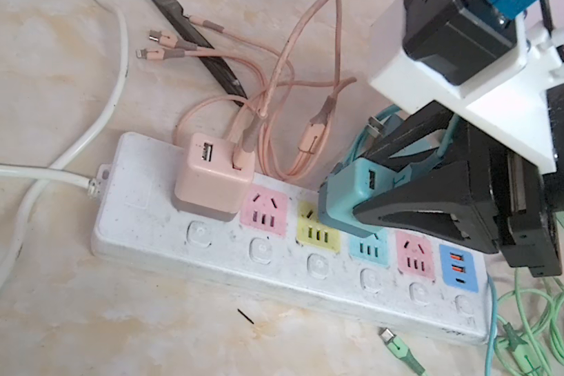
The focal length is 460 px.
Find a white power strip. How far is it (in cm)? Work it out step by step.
Position in the image: (406, 283)
Edges: (280, 299), (309, 191)
Size in the image = sqrt((309 - 280)^2 + (299 - 191)^2) = 112 px
Real size ≈ 8.0 cm
Depth = focal length * real size / size in the image = 460 * 8.0 / 112 = 32.9 cm
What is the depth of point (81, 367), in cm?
26.0
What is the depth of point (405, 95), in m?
0.185
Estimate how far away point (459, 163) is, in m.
0.222
